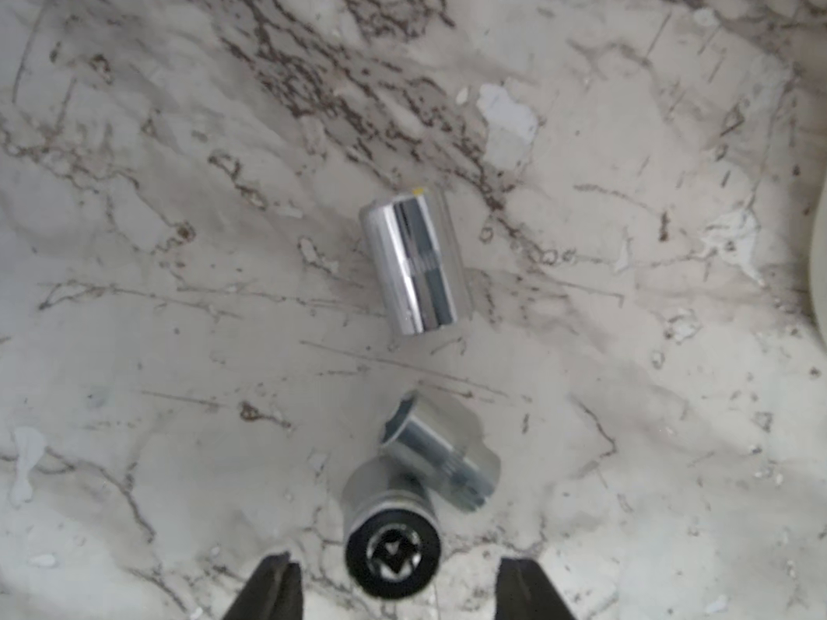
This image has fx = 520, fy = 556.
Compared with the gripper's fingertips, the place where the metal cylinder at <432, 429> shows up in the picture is higher.
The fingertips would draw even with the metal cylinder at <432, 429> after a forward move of 2 cm.
